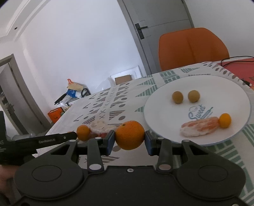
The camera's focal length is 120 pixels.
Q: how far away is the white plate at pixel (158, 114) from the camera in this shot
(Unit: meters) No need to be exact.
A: Approx. 0.22 m.
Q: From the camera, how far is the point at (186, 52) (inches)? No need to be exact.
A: Approx. 24 in.
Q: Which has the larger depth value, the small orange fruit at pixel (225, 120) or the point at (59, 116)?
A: The point at (59, 116).
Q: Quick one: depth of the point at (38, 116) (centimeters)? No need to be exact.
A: Approx. 214 cm.
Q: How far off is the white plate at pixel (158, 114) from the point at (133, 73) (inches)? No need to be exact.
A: Approx. 60 in.
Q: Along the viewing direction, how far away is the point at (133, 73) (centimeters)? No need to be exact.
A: Approx. 168 cm.
